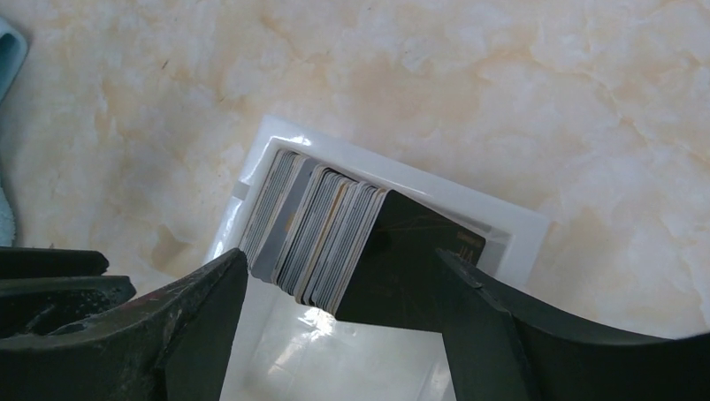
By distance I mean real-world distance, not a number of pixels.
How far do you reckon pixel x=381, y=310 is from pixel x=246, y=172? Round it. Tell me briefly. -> Approximately 8 cm.
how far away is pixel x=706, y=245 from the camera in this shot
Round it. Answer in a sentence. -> It's about 19 cm away.
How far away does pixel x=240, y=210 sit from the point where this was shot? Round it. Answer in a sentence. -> It's roughly 16 cm from the lens.
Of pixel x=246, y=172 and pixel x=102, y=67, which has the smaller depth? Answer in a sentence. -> Pixel x=246, y=172 sits closer.
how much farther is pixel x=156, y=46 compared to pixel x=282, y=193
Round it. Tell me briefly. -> Looks like 12 cm.
